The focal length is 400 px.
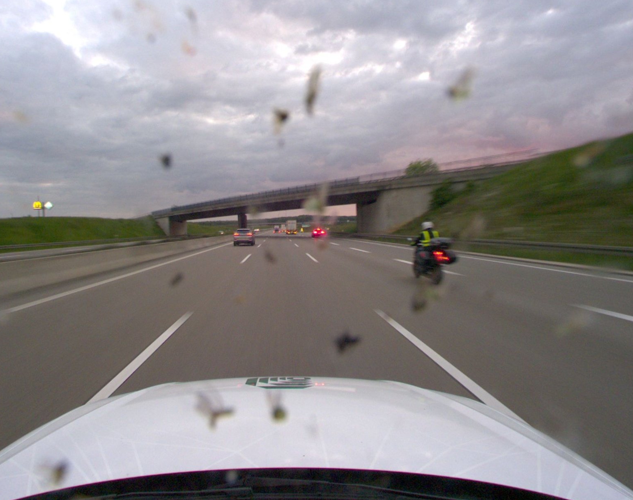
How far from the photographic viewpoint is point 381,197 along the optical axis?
5489 cm

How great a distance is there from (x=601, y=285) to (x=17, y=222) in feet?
195

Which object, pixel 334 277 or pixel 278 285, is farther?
pixel 334 277

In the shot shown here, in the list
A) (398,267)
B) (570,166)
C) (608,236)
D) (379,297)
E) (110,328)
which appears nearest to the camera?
(110,328)

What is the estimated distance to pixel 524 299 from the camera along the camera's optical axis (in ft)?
28.2

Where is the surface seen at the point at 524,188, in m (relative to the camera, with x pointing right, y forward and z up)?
(15.26, 31.52, 4.61)

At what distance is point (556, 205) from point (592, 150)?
8.20m

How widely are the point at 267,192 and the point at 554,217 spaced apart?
5221 centimetres

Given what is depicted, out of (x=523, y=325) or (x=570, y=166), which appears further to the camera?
(x=570, y=166)

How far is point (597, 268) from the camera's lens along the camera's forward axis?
46.3 ft

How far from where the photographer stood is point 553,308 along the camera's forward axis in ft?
25.4

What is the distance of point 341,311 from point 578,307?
4186 mm

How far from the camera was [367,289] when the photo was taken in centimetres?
980

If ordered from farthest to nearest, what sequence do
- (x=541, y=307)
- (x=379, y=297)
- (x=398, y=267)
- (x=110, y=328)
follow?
(x=398, y=267), (x=379, y=297), (x=541, y=307), (x=110, y=328)

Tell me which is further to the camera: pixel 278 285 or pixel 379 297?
pixel 278 285

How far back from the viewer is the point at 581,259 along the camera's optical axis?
55.9ft

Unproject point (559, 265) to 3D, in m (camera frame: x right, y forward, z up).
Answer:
(8.58, 15.48, -0.51)

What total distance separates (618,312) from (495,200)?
28.6m

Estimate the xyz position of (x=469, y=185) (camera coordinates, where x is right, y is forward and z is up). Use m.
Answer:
(15.01, 41.73, 6.51)

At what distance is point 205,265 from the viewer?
646 inches

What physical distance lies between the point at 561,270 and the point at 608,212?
383 inches

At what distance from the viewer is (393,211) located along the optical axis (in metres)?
52.1

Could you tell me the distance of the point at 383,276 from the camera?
1262 centimetres
